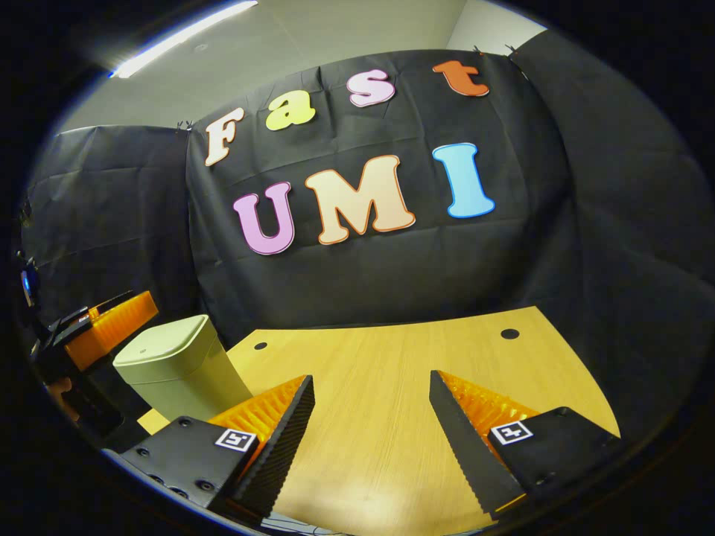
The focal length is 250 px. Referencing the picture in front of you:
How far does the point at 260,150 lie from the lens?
2.954 ft

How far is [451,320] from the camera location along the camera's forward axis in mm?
693

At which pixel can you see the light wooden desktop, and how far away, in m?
[406, 387], 0.449 m

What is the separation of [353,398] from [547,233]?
0.83 m

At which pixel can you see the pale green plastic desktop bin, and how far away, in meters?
(179, 368), 0.252 meters

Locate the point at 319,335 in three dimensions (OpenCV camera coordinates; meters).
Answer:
(-0.125, 0.250, 0.776)

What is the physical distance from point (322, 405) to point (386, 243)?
0.59 metres

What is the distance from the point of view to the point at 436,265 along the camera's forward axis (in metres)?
0.77

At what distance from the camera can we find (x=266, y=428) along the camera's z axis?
0.260 feet

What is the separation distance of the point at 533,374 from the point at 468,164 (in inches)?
28.73

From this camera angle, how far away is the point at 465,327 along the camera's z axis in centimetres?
63.2

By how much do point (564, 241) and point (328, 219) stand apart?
858mm

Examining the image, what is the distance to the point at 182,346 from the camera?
27.5cm

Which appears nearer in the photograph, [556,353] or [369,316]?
[556,353]

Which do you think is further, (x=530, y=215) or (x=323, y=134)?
(x=323, y=134)

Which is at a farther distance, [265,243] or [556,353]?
[265,243]

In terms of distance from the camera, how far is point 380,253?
32.33 inches

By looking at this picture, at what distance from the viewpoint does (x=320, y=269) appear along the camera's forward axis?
0.89m

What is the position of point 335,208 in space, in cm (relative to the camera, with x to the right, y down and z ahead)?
(-7.6, -23.9, 83.9)
